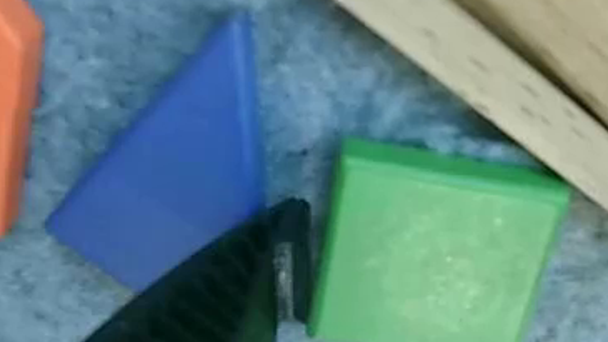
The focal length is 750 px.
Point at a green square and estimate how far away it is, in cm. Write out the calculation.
Position in the image: (440, 241)
Endpoints: (328, 236), (541, 274)
Span in the image = sqrt((541 - 328)**2 + (274 - 236)**2) = 216 px
Physical span ~ 3.4 cm
Depth = focal length * physical span / span in the image = 750 * 3.4 / 216 = 11.8 cm
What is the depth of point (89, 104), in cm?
11.8
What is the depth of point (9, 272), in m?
0.13
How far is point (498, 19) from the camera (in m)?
0.10
